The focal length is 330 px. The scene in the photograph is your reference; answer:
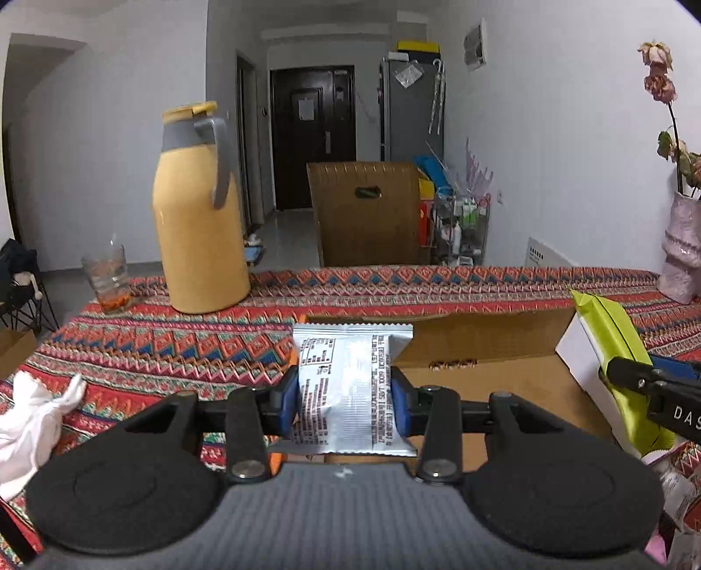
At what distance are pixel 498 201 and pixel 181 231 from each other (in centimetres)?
179.1

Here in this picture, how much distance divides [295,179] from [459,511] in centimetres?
478.9

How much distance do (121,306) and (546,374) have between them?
0.65 meters

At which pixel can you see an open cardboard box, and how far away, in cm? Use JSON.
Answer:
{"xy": [482, 347], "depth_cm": 33.9}

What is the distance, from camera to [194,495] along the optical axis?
47 mm

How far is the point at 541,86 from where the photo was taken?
1066mm

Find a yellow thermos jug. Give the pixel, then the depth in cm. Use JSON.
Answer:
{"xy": [197, 211], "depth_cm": 40.6}

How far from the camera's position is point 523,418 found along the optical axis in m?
0.08

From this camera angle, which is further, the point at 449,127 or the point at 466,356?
the point at 449,127

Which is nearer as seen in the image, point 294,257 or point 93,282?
point 93,282

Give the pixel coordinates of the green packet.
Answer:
(614, 342)

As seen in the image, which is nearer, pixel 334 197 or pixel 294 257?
pixel 334 197

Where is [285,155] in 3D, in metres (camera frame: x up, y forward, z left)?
(1.950, 4.327, 0.850)

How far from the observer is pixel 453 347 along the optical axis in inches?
13.33

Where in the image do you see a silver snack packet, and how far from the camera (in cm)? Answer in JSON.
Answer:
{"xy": [353, 386], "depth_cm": 12.2}

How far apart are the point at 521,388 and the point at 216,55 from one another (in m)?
3.04

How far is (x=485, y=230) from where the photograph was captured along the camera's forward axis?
6.348ft

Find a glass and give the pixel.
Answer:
(107, 276)

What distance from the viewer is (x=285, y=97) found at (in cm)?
394.9

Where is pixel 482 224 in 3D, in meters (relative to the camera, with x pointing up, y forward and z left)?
(0.432, 1.916, -0.868)

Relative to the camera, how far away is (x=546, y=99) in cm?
106.3

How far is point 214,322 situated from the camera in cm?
44.6
